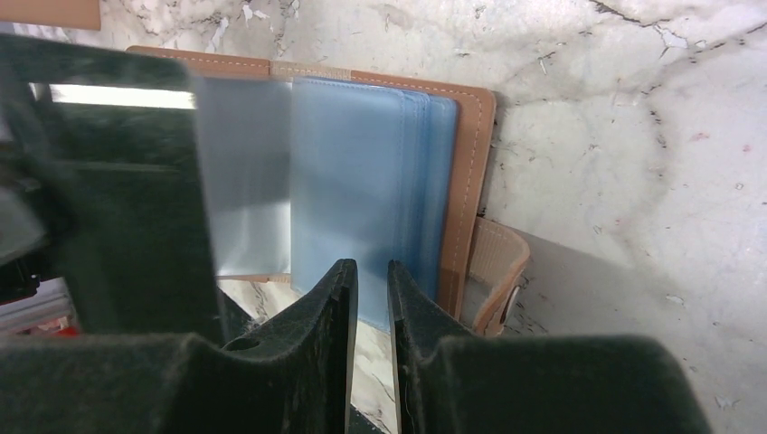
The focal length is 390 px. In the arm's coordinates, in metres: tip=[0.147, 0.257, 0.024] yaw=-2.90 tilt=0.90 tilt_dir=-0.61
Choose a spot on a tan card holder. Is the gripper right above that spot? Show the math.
Tan card holder: pixel (497, 268)
Spot straight below the gripper: (377, 267)
Offset right in the image ≈ 0.045 m
Offset up in the image ≈ 0.008 m
Image right, in the arm's axes = (cos(yaw), sin(yaw)) = (cos(-2.90), sin(-2.90)) = (-0.971, -0.239)
Image up, in the arm's axes = (-sin(yaw), cos(yaw)) = (0.239, -0.971)
Move = offset right * image right + offset up * image up = 0.045 * (-0.971, -0.239) + 0.008 * (0.239, -0.971) = (-0.042, -0.019) m
Target = tip + move = (0.147, 0.257) + (-0.042, -0.019) = (0.105, 0.238) m
Distance to move = sqrt((-0.042)^2 + (-0.019)^2) = 0.046 m
Lined up (within 0.02 m)? 0.046 >= 0.02, so no
